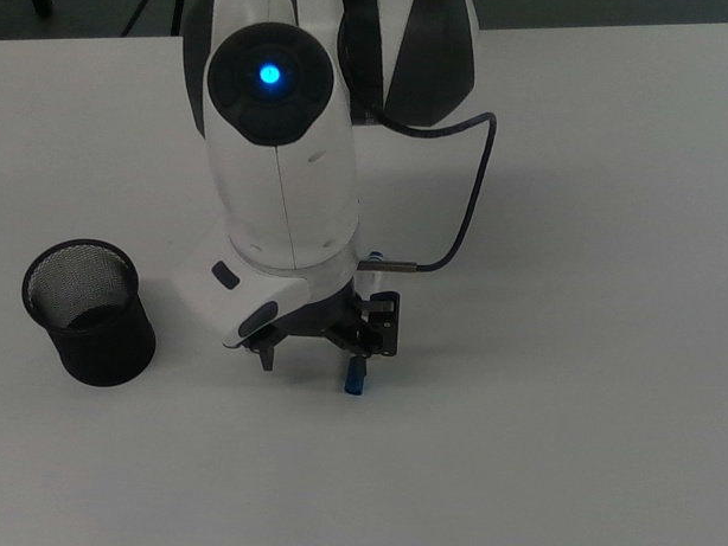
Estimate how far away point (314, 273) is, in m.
0.68
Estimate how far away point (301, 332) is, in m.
0.76
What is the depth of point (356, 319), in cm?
79.6
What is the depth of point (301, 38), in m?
0.58
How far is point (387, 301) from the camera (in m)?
0.80
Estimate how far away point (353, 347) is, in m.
0.82
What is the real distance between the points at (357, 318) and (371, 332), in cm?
5.2
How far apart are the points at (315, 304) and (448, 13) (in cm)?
21.0
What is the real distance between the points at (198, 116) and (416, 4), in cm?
14.8
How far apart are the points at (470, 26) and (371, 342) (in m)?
0.28
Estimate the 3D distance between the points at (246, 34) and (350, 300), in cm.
23.2
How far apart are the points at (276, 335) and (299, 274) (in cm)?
14.6
